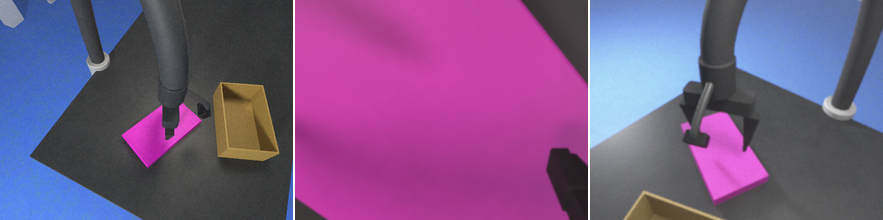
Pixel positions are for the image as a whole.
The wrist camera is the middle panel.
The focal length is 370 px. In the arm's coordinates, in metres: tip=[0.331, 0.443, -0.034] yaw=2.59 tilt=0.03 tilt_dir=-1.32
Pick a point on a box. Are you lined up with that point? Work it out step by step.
Box: pixel (399, 99)
Going straight down, the gripper lands at: (404, 121)
Error right in the picture ≈ -0.001 m
Error up in the picture ≈ 0.010 m
Picture right, in the arm's axes = (cos(yaw), sin(yaw)) = (cos(2.59), sin(2.59)) = (-0.852, 0.524)
Picture up, in the arm's axes = (-sin(yaw), cos(yaw)) = (-0.524, -0.852)
Move = error right × picture right + error up × picture up = -0.001 × (-0.852, 0.524) + 0.010 × (-0.524, -0.852) = (-0.004, -0.009) m
New position = tip + move = (0.331, 0.443) + (-0.004, -0.009) = (0.327, 0.434) m
Distance to move = √((-0.004)² + (-0.009)²) = 0.010 m
Lined up (within 0.02 m)? 0.010 < 0.02, so yes
